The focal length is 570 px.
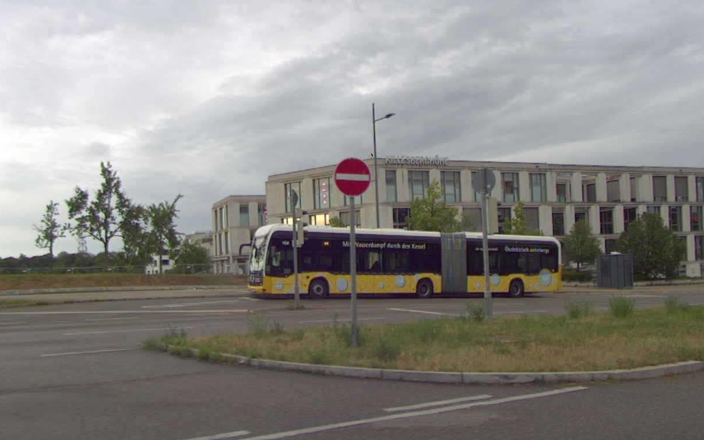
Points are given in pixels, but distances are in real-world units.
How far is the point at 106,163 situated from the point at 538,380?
33508 mm

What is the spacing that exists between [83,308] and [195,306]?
3785 millimetres

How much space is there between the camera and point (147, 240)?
41588 millimetres

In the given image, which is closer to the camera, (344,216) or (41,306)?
(41,306)

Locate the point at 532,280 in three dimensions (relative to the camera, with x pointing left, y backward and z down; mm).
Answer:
(-10008, -32598, 3299)

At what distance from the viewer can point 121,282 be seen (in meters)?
31.1

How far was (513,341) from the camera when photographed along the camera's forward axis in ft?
30.8

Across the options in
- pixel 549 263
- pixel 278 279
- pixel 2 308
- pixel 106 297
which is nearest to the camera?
pixel 2 308

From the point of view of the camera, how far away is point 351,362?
26.4ft

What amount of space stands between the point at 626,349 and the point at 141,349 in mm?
7700

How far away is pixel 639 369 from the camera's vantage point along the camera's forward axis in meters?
7.88

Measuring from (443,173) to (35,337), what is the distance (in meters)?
58.7

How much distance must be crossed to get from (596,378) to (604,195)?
7524cm

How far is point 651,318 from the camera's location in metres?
13.8

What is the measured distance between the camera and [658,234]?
2296 inches

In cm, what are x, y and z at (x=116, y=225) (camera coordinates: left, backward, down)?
(1489, -3496, 32)

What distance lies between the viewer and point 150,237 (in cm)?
4091

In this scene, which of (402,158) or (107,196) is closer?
(107,196)

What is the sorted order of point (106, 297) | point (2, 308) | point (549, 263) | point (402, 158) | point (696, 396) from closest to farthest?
point (696, 396), point (2, 308), point (106, 297), point (549, 263), point (402, 158)

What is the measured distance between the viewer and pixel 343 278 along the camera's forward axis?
27084 millimetres

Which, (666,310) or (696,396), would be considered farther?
(666,310)

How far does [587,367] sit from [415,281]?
21364mm

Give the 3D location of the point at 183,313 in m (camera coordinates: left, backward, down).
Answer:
(5.30, -17.40, 2.81)
